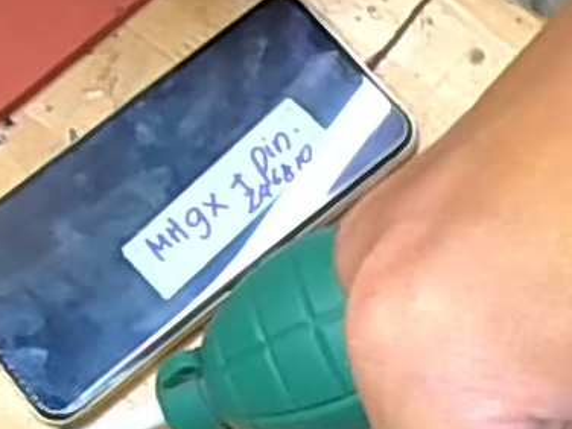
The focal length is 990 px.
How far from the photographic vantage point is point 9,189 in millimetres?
343

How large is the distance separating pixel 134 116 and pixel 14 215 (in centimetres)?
5.1

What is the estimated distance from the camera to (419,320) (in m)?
0.123

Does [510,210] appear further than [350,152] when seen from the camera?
No

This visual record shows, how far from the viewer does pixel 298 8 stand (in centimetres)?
35.3

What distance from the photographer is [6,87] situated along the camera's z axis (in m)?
0.352

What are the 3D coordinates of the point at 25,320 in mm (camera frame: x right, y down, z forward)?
(-83, 34, 320)

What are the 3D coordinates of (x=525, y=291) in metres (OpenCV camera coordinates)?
(0.029, 0.009, 0.120)

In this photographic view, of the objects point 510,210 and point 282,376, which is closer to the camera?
point 510,210

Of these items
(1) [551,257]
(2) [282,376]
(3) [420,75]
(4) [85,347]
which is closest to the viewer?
(1) [551,257]

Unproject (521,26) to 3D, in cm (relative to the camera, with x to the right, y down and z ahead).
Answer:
(8.4, -6.7, 35.3)

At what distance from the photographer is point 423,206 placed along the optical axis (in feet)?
0.441

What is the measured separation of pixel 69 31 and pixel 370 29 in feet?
0.347

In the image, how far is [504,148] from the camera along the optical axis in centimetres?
13.0

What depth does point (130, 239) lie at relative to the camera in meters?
0.327

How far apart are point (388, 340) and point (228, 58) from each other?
233 mm

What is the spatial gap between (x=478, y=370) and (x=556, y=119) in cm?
3.4

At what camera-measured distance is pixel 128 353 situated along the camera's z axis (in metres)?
0.313

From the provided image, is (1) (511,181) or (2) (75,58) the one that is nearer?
(1) (511,181)

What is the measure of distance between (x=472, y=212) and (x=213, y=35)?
0.796ft

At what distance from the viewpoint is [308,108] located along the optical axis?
0.337 metres

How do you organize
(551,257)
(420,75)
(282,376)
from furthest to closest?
(420,75) → (282,376) → (551,257)

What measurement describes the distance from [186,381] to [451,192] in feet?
0.567
